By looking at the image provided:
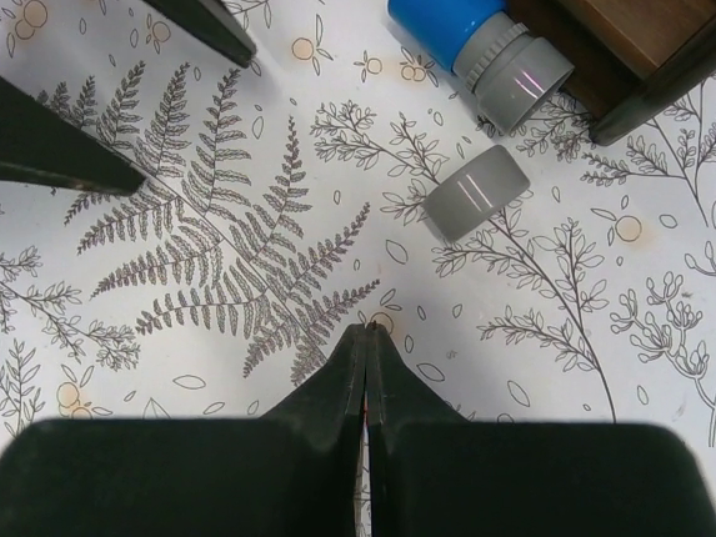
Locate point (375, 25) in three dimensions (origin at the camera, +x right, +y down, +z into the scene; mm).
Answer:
(6, -90, 181)

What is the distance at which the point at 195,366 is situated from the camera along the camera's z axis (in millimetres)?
186

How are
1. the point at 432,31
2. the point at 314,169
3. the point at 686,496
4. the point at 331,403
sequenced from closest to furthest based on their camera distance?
the point at 686,496
the point at 331,403
the point at 432,31
the point at 314,169

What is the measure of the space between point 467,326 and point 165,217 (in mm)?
120

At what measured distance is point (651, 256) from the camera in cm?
16.9

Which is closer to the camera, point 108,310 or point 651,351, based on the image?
point 651,351

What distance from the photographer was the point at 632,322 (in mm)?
169

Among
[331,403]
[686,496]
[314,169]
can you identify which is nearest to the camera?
[686,496]

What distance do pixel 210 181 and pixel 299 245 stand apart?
1.65 inches

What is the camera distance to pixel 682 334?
0.167 meters

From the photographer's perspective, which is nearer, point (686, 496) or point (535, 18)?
point (686, 496)

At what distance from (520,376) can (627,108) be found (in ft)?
0.308

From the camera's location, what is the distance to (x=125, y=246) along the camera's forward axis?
19.0 centimetres

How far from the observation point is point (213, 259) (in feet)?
0.610

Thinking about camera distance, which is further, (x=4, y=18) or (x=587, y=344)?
(x=4, y=18)

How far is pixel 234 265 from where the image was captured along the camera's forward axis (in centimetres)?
18.5

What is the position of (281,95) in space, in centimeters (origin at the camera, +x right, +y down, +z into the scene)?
(-2.8, -6.5, 18.4)

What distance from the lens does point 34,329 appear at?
0.635ft

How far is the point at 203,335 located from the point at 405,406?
4.79 inches

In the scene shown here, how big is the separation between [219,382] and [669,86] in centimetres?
17.1

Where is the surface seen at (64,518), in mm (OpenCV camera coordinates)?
(-18, 16, 31)

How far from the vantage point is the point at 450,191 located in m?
0.148

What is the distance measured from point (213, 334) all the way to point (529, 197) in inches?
4.98
